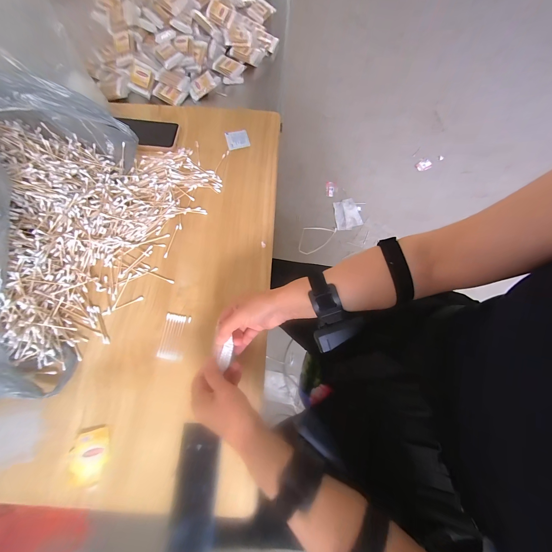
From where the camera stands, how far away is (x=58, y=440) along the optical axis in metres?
0.356

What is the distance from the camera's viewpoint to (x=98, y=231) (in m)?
0.445

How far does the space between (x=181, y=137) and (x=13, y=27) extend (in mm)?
300

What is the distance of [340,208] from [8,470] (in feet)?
3.916

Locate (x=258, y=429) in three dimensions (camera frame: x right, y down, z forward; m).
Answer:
(-0.020, 0.169, 0.262)

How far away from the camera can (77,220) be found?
0.436m

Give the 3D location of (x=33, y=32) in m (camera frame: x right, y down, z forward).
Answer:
(-0.444, -0.446, 0.436)

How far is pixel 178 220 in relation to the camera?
1.571 ft

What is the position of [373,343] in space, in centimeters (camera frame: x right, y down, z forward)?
(16.5, 11.4, 40.0)

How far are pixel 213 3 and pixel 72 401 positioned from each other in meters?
1.036

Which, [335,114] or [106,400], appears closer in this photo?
[106,400]

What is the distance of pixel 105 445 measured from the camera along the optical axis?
356 mm

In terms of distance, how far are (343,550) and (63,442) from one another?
1.333 ft

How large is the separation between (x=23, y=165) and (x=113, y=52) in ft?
1.572

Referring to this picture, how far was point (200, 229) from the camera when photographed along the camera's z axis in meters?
0.477

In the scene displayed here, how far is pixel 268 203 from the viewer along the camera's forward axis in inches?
20.01

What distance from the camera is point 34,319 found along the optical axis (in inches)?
15.08

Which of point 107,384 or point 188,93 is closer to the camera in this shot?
point 107,384

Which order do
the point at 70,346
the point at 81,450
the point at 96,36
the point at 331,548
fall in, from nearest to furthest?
the point at 331,548
the point at 81,450
the point at 70,346
the point at 96,36

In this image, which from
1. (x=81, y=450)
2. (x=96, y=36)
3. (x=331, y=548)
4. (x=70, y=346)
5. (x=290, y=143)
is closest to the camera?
(x=331, y=548)

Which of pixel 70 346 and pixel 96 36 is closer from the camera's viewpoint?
pixel 70 346

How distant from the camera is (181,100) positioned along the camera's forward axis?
0.655 meters

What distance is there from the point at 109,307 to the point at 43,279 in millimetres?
111
